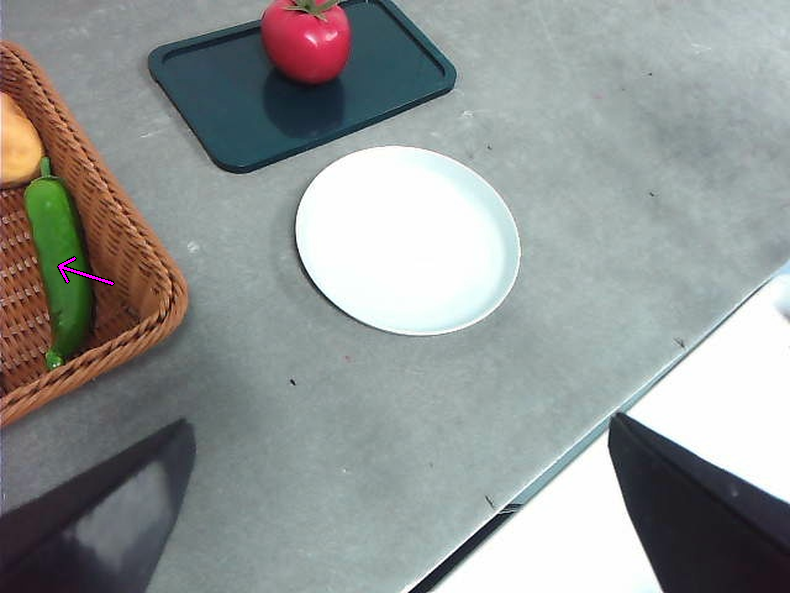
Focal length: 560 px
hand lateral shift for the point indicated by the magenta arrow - 0.23 metres left
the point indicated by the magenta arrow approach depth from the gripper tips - 0.25 metres
